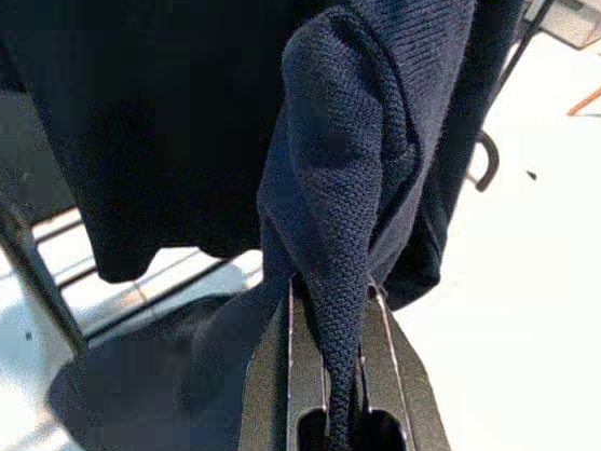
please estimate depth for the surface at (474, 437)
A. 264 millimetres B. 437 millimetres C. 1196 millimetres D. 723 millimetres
D. 723 millimetres
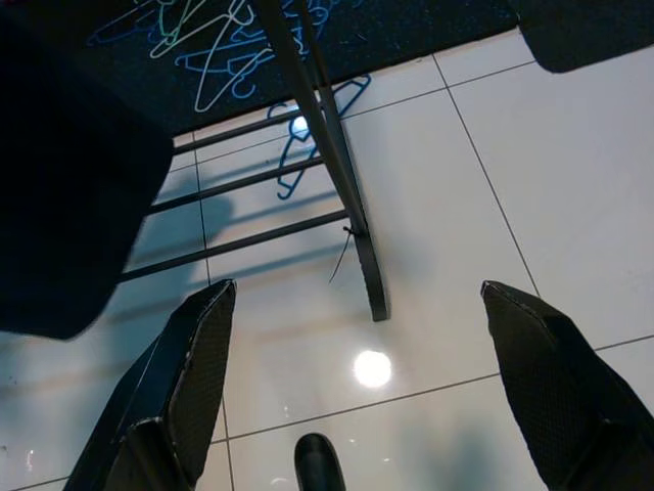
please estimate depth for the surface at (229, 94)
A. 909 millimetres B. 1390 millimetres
A. 909 millimetres
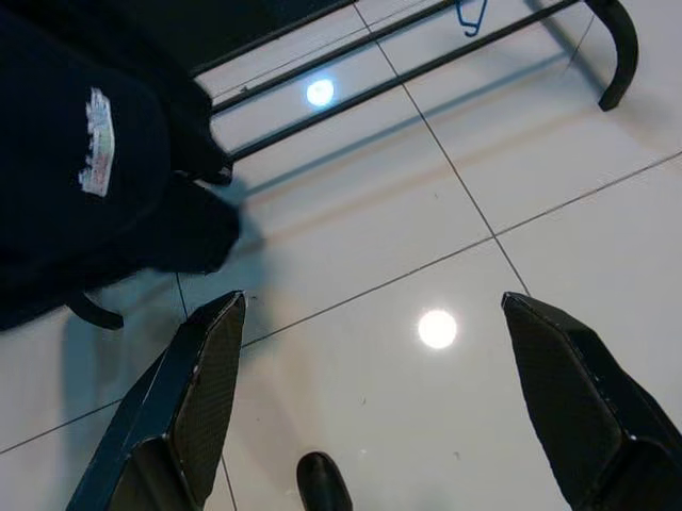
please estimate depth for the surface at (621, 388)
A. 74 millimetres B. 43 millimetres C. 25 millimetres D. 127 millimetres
A. 74 millimetres
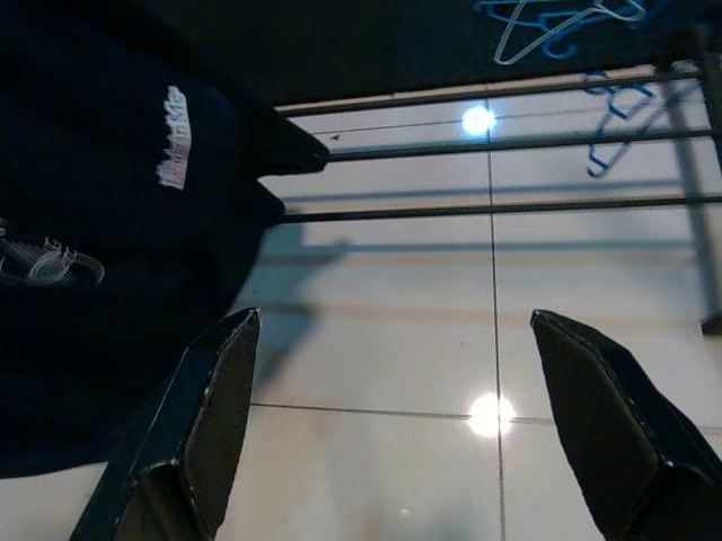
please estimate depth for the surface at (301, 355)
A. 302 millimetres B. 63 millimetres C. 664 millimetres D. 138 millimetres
C. 664 millimetres
